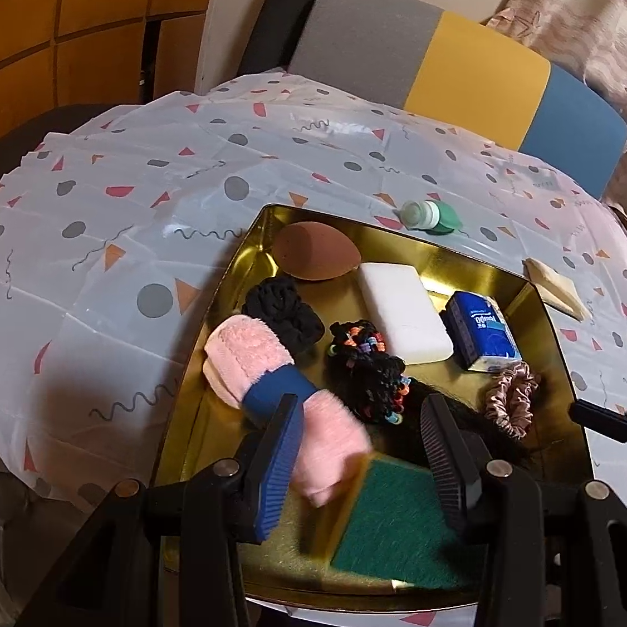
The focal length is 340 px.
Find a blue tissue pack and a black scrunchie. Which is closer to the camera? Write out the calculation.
Blue tissue pack: at (486, 331), depth ≈ 27.9 cm
Black scrunchie: at (283, 308), depth ≈ 22.8 cm
Comparison: 22.8 < 27.9
Answer: black scrunchie
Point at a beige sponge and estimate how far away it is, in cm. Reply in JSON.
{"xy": [556, 284], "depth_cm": 40.8}
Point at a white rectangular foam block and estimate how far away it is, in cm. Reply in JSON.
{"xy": [405, 312], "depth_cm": 27.1}
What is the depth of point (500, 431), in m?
0.212
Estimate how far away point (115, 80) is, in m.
0.646
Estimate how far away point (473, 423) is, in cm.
20.9
